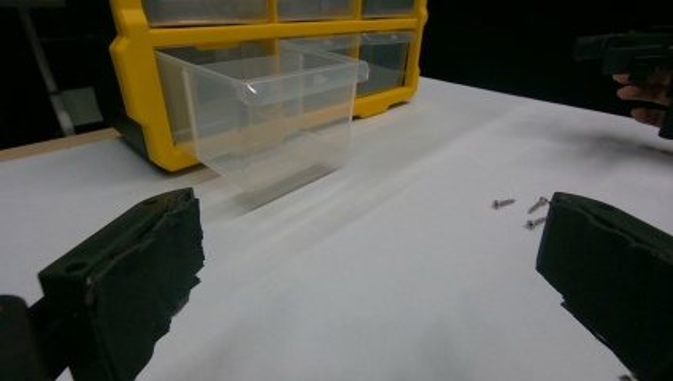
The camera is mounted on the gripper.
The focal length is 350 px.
Q1. the camera and the point at [181, 170] more than 70 cm apart?
A1. No.

Q2. the camera and the point at [597, 302] more than 4 cm apart?
A2. Yes.

Q3. the camera and the point at [388, 199] more than 20 cm apart?
A3. Yes.

Q4. the camera and the point at [627, 324] more than 10 cm apart?
A4. No.

Q5. the camera and the point at [532, 229] more than 16 cm apart?
A5. Yes.

Q6. the camera and the point at [626, 142] more than 100 cm apart?
A6. No.

Q7. Estimate how far from the lens the point at [624, 162] is.
A7. 37.5 cm.

